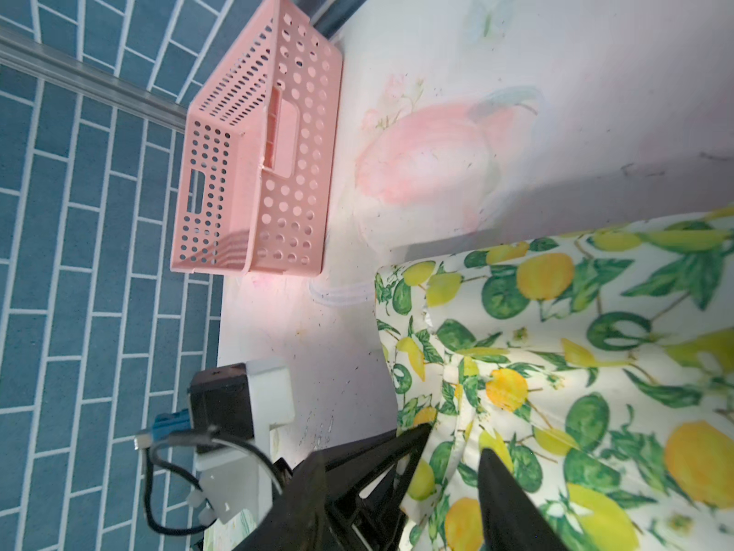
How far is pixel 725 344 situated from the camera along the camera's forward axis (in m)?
0.086

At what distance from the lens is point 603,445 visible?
117 mm

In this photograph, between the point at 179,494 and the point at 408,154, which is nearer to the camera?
the point at 408,154

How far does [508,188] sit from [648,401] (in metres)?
0.133

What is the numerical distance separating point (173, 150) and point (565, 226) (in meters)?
0.678

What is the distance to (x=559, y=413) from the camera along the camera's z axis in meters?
0.134

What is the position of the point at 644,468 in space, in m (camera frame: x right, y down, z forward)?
(0.105, 0.068, 0.104)

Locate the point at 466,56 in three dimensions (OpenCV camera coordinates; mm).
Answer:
(76, -154, 233)

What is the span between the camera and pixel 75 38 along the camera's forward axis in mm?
486

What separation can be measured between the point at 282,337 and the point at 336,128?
0.244 meters

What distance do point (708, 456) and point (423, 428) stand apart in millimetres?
140

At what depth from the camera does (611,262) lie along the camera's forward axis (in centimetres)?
10.5

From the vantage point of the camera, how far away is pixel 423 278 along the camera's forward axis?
0.567ft

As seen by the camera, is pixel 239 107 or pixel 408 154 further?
pixel 239 107

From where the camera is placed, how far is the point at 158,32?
46.0cm

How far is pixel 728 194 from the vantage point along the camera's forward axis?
0.119m

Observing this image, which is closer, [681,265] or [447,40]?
[681,265]

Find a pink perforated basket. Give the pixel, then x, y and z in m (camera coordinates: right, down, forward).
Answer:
(258, 182), at (-0.094, -0.077, 0.288)
